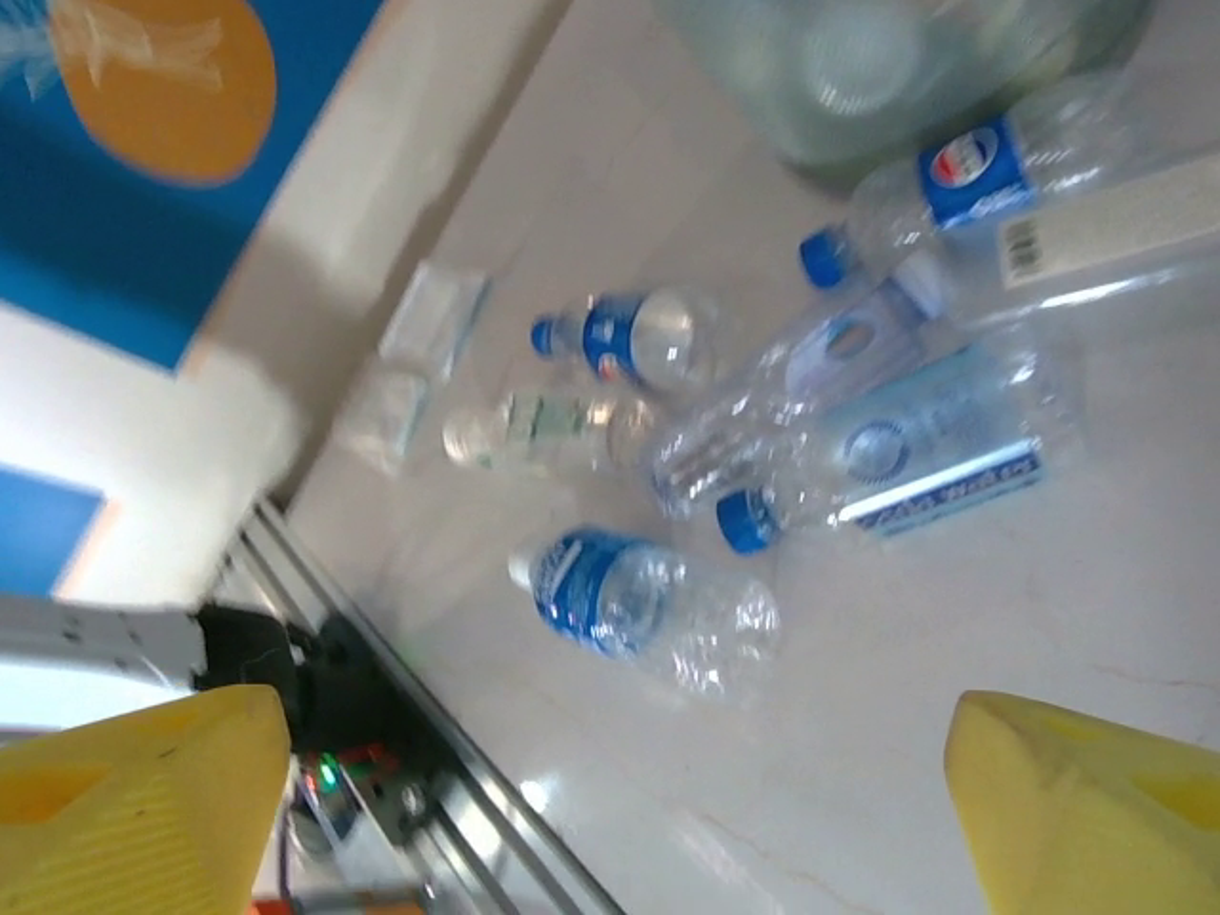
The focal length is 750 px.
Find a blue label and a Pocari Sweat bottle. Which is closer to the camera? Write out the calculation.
Blue label: pixel (973, 176), depth ~ 33.7 cm
Pocari Sweat bottle: pixel (641, 605), depth ~ 38.1 cm
Comparison: 33.7 < 38.1
Answer: blue label
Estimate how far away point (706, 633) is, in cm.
38.7
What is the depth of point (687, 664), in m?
0.392
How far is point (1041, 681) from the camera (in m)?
0.302
